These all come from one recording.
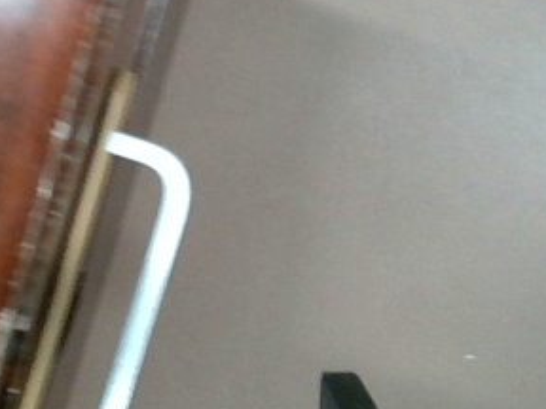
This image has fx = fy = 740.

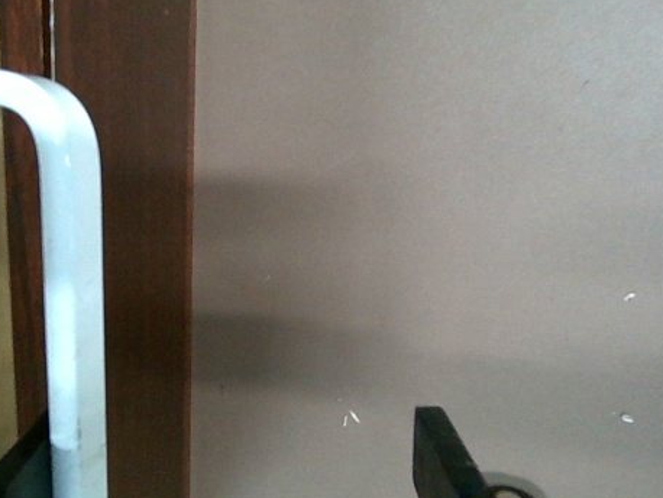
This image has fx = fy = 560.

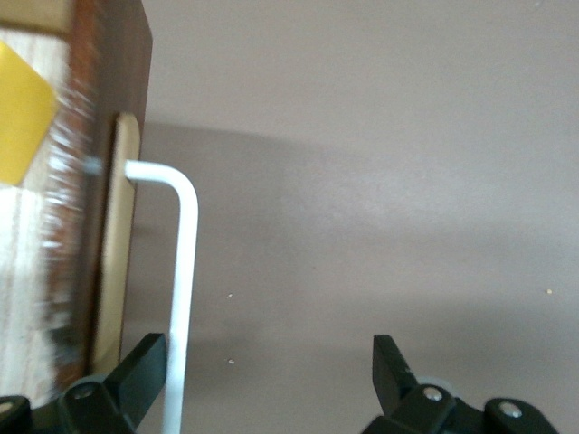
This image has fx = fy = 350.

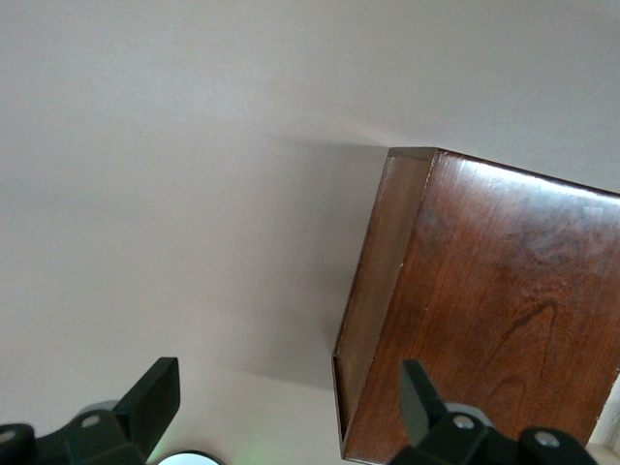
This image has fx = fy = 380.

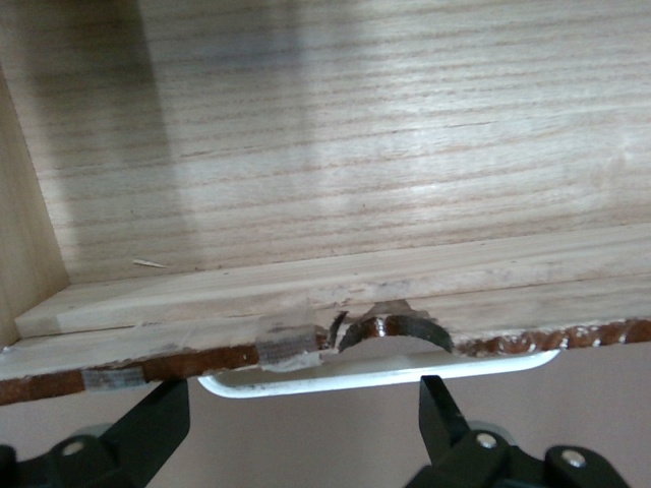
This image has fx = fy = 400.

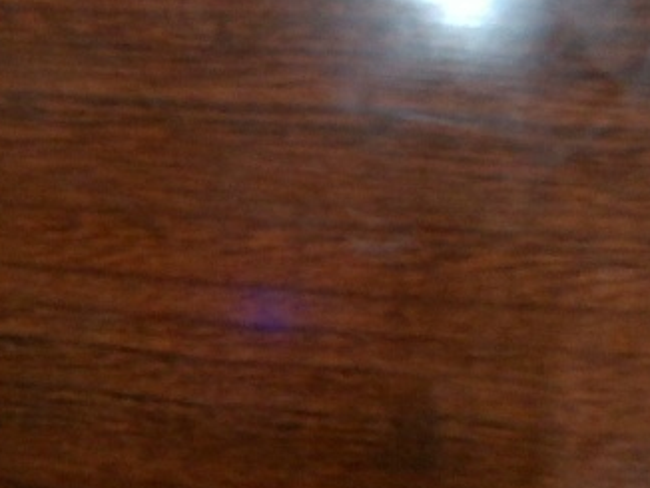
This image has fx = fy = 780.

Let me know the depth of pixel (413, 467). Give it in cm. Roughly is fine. 10 cm
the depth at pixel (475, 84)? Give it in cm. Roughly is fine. 10 cm
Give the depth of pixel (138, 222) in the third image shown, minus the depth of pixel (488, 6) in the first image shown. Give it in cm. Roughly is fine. -10 cm
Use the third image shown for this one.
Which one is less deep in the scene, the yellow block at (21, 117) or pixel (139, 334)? the yellow block at (21, 117)
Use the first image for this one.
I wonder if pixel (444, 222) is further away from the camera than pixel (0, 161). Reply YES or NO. YES
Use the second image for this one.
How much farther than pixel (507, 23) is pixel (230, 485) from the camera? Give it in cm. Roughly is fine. 6 cm
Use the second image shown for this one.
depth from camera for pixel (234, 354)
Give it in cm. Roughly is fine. 29 cm
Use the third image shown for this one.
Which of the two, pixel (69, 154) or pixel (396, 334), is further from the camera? pixel (396, 334)
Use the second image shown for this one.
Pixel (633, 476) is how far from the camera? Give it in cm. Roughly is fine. 27 cm
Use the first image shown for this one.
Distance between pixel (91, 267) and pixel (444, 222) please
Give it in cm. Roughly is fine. 19 cm
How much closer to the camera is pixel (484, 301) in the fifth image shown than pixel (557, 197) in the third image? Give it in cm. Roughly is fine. 21 cm
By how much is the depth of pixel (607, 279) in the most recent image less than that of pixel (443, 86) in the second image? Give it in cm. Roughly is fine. 15 cm
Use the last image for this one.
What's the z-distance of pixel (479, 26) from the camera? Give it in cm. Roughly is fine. 10 cm
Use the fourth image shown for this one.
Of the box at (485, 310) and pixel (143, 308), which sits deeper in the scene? pixel (143, 308)
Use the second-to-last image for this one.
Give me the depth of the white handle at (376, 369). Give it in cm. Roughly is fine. 18 cm
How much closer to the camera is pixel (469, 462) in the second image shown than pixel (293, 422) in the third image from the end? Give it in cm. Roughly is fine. 52 cm
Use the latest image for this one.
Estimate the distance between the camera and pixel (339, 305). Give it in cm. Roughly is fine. 10 cm
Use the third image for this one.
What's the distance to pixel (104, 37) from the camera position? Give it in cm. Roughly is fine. 13 cm
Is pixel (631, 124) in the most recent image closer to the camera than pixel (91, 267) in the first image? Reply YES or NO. YES
